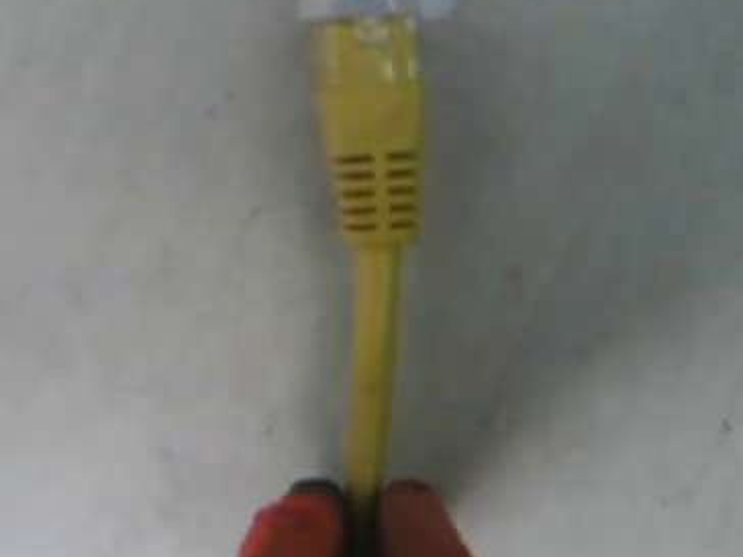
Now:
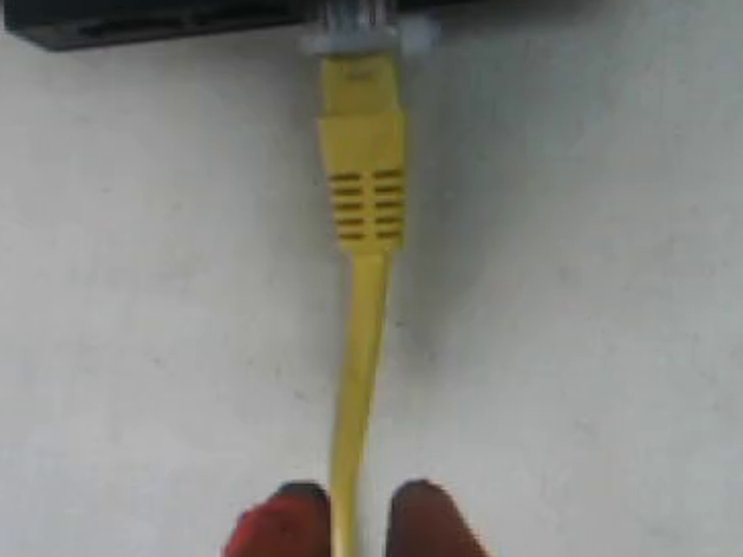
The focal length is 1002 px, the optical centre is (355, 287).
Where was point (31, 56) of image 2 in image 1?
out of view
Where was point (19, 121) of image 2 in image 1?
out of view
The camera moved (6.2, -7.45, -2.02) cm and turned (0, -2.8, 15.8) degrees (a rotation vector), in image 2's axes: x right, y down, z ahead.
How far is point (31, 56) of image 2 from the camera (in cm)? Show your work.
Match in image 1: out of view, so can't triangulate
Depth by eye ≈ 14.1 cm
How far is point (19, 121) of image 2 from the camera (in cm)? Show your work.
Match in image 1: out of view, so can't triangulate
Depth by eye ≈ 14.2 cm
